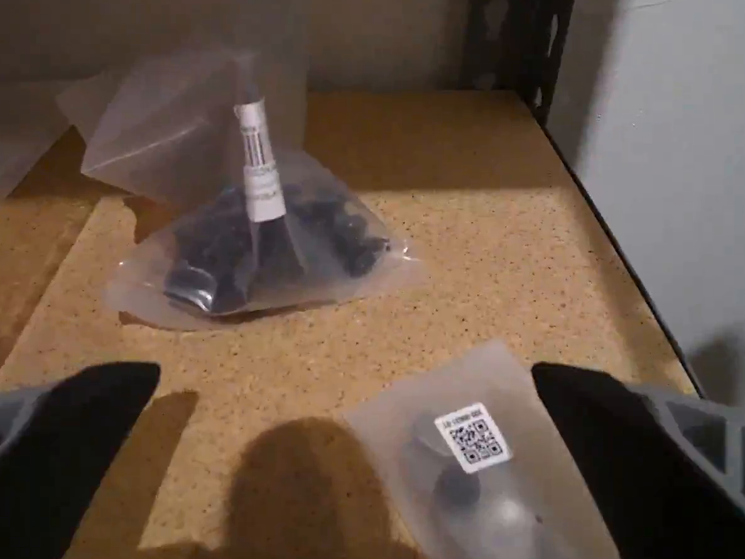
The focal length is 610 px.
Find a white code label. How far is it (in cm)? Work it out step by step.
Pixel: (472, 433)
Edge pixels: (459, 409), (488, 467)
Apparent size = √((488 - 459)² + (467 - 409)²) = 65 px
True size ≈ 1.5 cm
Distance from the camera = focal length · true size / apparent size = 610 · 1.5 / 65 = 14.1 cm
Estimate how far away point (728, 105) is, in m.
0.36
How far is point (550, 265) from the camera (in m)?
0.21
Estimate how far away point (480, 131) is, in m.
0.28
